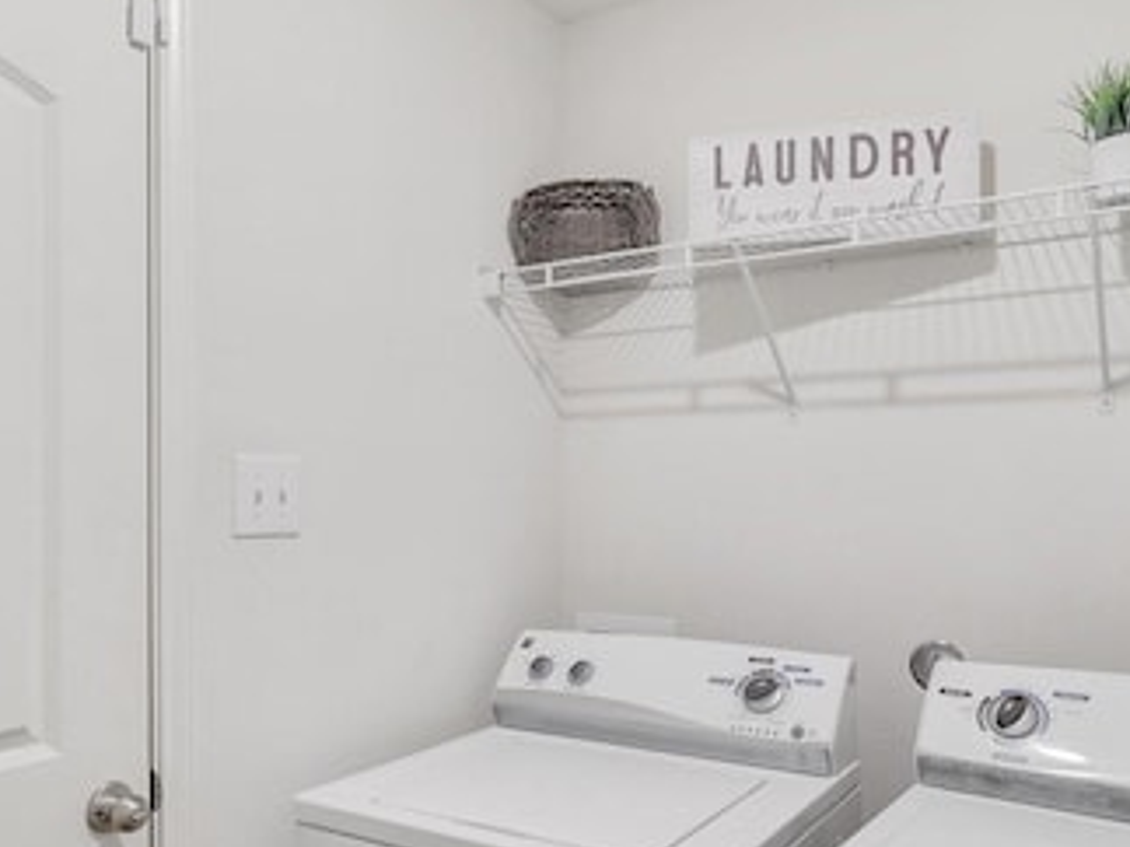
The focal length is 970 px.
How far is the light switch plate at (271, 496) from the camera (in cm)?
160.0
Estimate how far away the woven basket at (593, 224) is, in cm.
204.7
